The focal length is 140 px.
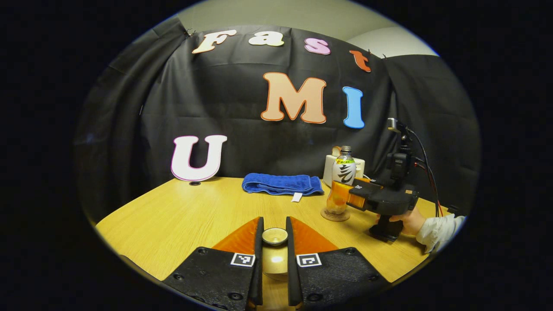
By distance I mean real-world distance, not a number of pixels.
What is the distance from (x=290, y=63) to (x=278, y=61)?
74 millimetres

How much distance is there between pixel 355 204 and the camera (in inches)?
8.89

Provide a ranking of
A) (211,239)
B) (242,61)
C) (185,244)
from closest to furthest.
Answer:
(185,244), (211,239), (242,61)

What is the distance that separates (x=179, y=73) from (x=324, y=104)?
1024 millimetres

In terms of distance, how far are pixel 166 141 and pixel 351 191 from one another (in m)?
0.927

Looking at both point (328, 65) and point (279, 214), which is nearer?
point (279, 214)

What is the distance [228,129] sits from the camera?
2.501ft

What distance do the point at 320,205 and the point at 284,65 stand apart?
875 millimetres

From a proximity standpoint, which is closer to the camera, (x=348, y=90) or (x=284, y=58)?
(x=284, y=58)

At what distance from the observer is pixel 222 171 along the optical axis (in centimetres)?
80.3

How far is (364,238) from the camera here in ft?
0.738

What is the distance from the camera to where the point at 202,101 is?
70.7 centimetres

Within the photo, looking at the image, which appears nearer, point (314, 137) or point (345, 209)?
point (345, 209)

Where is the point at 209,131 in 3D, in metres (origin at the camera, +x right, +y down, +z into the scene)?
(-0.403, -0.176, 0.756)

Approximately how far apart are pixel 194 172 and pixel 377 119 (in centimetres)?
123.6

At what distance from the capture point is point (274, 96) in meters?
0.685

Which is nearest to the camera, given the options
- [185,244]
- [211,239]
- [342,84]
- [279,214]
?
[185,244]

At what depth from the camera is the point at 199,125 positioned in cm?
73.5

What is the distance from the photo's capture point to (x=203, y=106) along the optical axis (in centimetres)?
71.6

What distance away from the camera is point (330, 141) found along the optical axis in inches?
31.80

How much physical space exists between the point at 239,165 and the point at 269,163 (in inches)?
7.08

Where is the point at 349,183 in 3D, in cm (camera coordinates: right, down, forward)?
(18.6, 7.6, 31.0)

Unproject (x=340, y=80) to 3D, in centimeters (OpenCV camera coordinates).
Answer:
(43.0, -59.2, 72.3)
